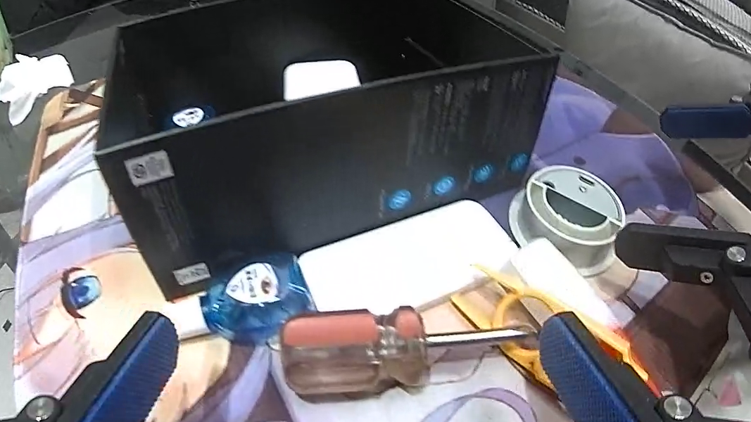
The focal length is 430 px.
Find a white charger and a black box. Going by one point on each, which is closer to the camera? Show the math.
White charger: pixel (320, 76), depth ~ 22.9 cm
Black box: pixel (326, 159), depth ~ 14.4 cm
Compare the depths: 14.4 < 22.9
Closer to the camera: black box
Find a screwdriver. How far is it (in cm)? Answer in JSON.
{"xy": [356, 346], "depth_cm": 12.1}
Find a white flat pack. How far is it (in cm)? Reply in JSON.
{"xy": [404, 257], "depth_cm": 16.9}
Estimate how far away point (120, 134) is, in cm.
14.0
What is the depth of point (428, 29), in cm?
24.1
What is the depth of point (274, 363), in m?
0.140
